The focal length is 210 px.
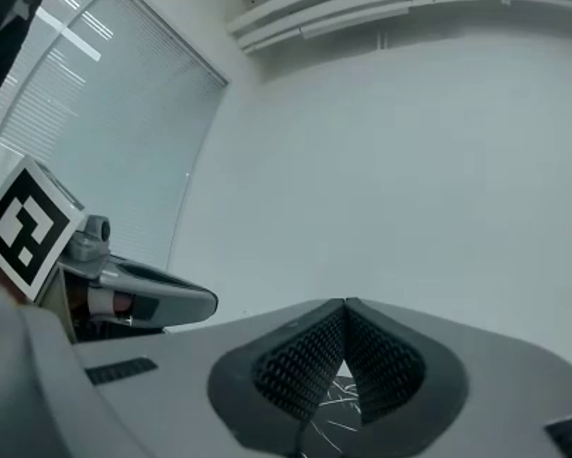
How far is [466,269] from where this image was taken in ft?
2.129

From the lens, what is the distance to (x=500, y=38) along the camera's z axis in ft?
1.875

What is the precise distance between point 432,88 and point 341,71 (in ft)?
2.251

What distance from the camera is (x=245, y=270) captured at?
4.180ft

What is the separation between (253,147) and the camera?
1495mm

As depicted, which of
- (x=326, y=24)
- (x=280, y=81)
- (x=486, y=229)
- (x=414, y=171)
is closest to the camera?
(x=486, y=229)

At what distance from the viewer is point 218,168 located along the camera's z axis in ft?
5.010

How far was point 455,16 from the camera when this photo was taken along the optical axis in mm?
772

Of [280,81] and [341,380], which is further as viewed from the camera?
[280,81]

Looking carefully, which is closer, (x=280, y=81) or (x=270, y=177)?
(x=270, y=177)

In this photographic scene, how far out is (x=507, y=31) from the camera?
0.532 meters

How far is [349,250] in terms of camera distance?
0.950m

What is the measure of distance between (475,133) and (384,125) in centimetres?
48.0

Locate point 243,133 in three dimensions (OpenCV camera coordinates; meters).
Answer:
(-0.360, -0.729, 1.615)

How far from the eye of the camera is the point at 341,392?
2.180 ft

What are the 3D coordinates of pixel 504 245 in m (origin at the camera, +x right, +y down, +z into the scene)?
(0.844, 0.105, 0.567)

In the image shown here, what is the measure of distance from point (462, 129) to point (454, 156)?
0.168 m

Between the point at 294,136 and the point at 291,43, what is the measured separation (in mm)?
1259

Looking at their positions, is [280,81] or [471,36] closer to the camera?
[471,36]

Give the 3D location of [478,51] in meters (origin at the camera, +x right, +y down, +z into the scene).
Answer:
(1.118, -1.093, 0.673)

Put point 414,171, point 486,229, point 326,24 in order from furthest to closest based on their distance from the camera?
1. point 326,24
2. point 414,171
3. point 486,229

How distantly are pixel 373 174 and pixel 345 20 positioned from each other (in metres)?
1.190

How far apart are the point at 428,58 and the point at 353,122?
69.0 centimetres
